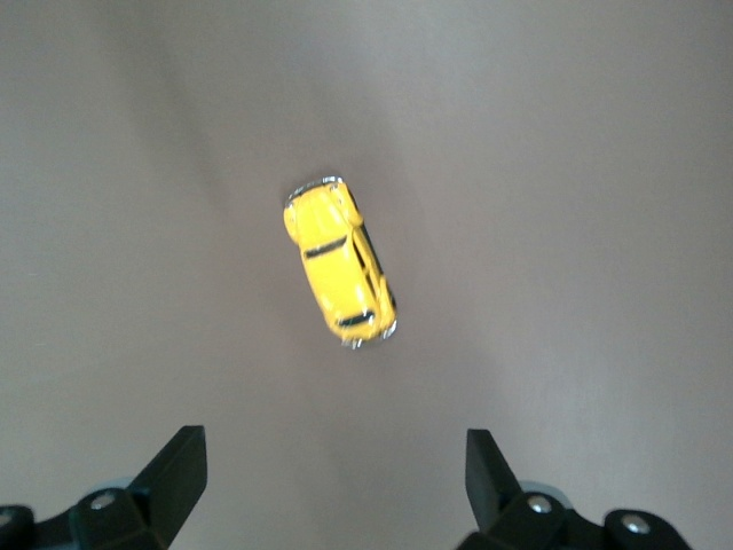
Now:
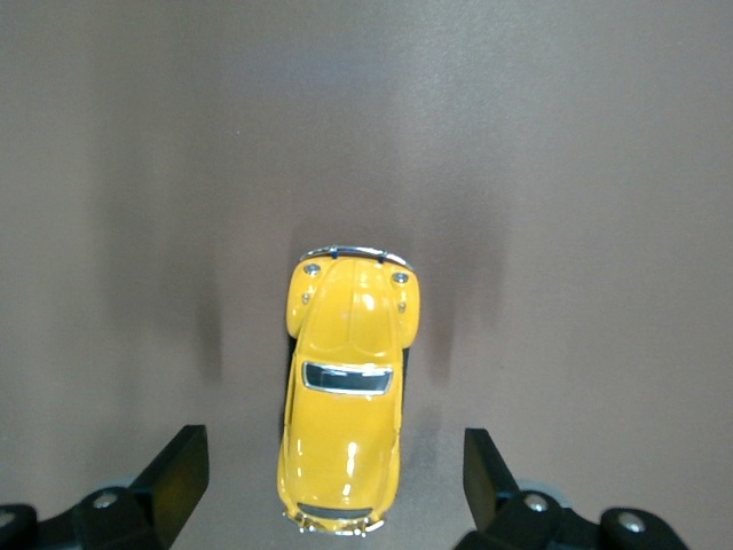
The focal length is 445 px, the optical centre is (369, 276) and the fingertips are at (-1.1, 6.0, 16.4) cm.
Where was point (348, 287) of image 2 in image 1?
[309, 205]
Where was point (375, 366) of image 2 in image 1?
[338, 236]
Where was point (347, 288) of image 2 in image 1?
[309, 206]
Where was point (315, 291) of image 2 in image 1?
[297, 216]
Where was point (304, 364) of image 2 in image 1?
[304, 252]
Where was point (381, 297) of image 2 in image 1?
[327, 202]
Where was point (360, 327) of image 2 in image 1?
[322, 221]
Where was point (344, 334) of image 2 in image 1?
[316, 228]
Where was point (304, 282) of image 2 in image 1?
[288, 212]
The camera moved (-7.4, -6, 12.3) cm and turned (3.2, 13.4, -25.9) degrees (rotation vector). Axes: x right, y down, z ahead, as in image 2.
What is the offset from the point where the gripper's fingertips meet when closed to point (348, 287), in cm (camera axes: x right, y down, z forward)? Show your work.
Same point in image 1: (309, 205)
Lens distortion: small
Corrected for the turn = (309, 205) rotated by (-3.2, -13.4, 25.9) degrees = (236, 183)
Parallax in x = 236 − 348 = -112 px
Pixels from centre = 236 − 369 = -133 px
Depth = (focal length × move right − pixels from centre × move ahead) / parallax = (445 × (-7.4) − (-133) × 12.3) / (-112) = (-3293 − (-1635.9)) / (-112) = -1657.1 / (-112) = 14.8 cm
Right of the camera = (x − centre x) × depth / focal length = (348 − 369) × 14.8 / 445 = -0.7 cm
Down from the camera = (y − centre y) × depth / focal length = (287 − 276) × 14.8 / 445 = 0.4 cm
Offset = (right, down, depth) − fingertips = (-0.7, 0.4, 14.8) − (-1.1, 6.0, 16.4) = (0.4, -5.6, -1.6) cm
Is that point where the fingertips would close? no
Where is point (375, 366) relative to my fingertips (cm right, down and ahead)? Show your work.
Same point in image 1: (338, 236)
Lens distortion: small
Corrected for the turn = (338, 236) rotated by (-3.2, -13.4, 25.9) degrees = (250, 226)
Parallax in y = 226 − 366 = -140 px
Pixels from centre = 226 − 276 = -50 px
Depth = (focal length × move down − pixels from centre × move ahead) / parallax = (445 × (-6) − (-50) × 12.3) / (-140) = (-2670 − (-615)) / (-140) = -2055 / (-140) = 14.7 cm
Right of the camera = (x − centre x) × depth / focal length = (375 − 369) × 14.7 / 445 = 0.2 cm
Down from the camera = (y − centre y) × depth / focal length = (366 − 276) × 14.7 / 445 = 3.0 cm
Offset = (right, down, depth) − fingertips = (0.2, 3.0, 14.7) − (-1.1, 6.0, 16.4) = (1.3, -3.0, -1.7) cm
Is that point where the fingertips would close? no
